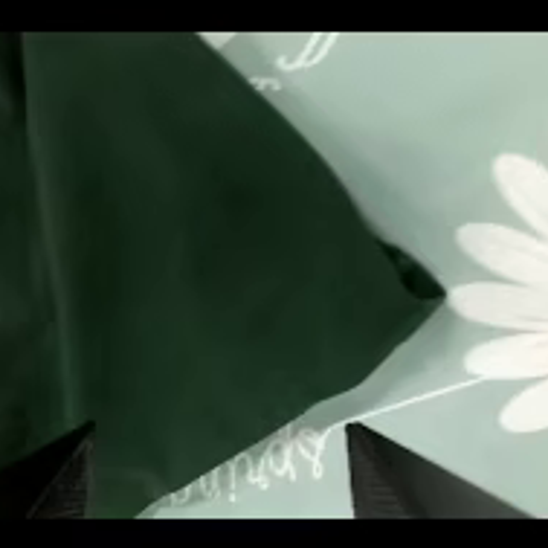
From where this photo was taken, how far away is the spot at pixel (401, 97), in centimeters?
Around 21 centimeters
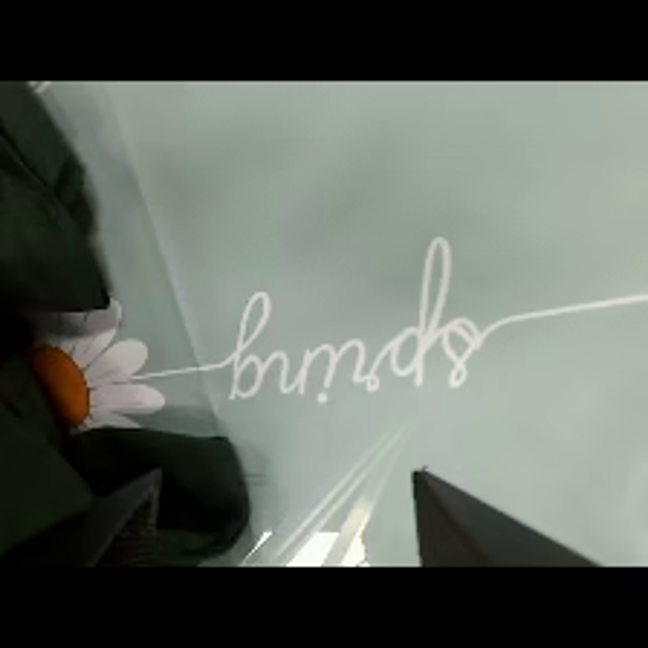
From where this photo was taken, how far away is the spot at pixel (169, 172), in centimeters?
Around 24 centimeters
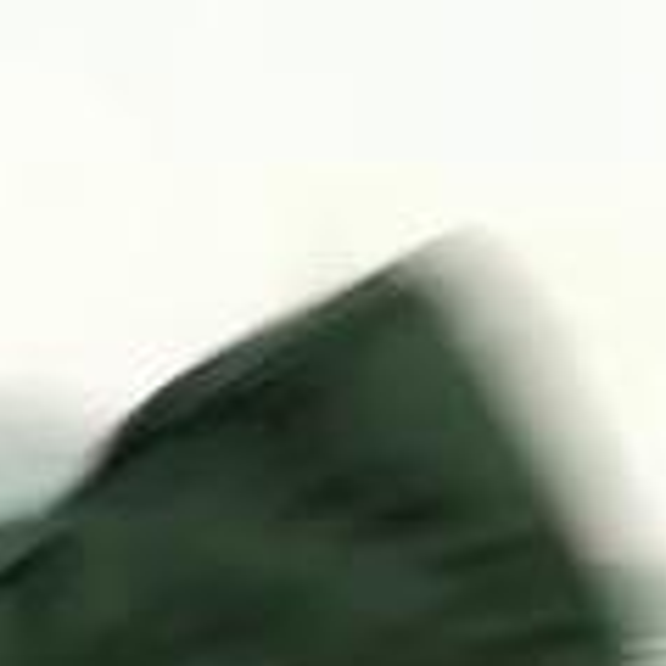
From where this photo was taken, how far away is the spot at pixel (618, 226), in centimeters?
Around 32 centimeters
